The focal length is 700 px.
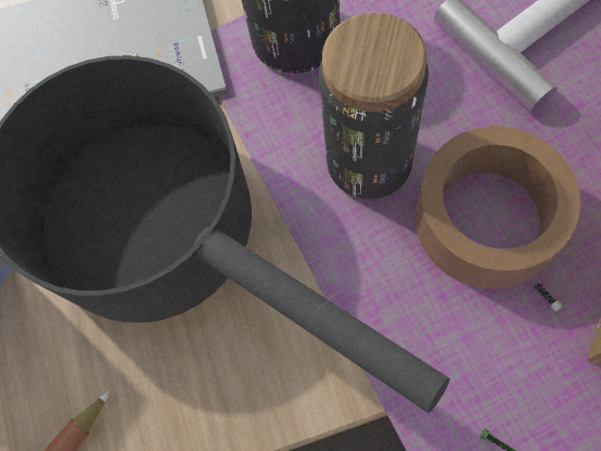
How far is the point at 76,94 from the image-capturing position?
505 mm

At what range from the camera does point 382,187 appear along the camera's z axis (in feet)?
1.654

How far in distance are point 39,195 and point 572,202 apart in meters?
0.387

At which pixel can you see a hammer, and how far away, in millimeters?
[524,30], 541 millimeters

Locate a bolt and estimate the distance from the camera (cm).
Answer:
(550, 299), 48.8 cm

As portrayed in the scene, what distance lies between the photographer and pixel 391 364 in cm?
37.2

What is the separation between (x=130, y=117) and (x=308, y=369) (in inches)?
9.48

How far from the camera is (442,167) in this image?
48.3 centimetres

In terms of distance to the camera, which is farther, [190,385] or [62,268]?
[62,268]

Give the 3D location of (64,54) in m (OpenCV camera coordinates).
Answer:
(-0.198, -0.143, 0.584)

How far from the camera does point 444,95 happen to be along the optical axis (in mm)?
555

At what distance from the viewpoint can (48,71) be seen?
0.580 meters

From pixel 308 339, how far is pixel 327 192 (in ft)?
0.372

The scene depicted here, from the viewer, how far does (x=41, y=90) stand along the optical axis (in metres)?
0.481

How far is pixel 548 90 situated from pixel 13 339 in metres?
0.439

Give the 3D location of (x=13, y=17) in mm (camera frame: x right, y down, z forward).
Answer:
(-247, -179, 600)

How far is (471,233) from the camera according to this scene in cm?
51.6

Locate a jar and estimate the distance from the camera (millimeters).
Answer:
[372, 102], 392 millimeters

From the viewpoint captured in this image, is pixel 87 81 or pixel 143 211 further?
pixel 143 211
